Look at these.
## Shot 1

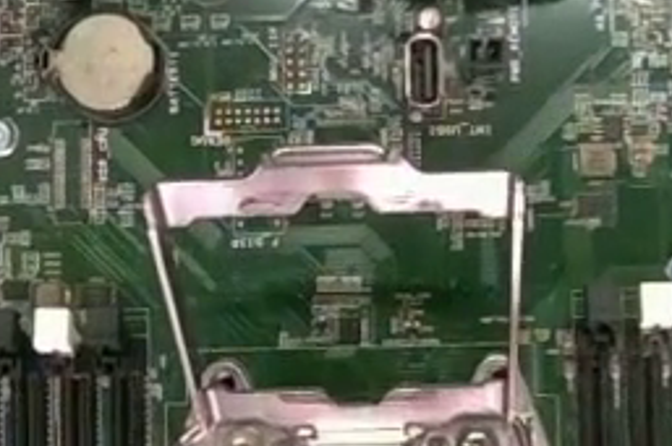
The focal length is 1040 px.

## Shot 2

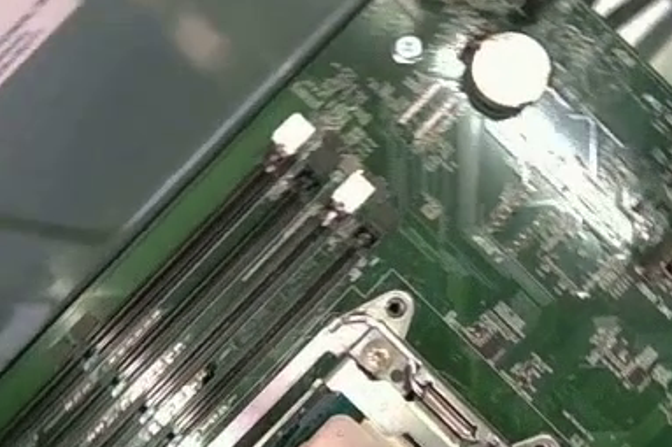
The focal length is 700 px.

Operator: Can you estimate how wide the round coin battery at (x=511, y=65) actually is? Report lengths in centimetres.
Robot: My estimate is 2.3 centimeters.
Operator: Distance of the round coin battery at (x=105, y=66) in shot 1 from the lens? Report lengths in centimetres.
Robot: About 21.1 centimeters from the camera.
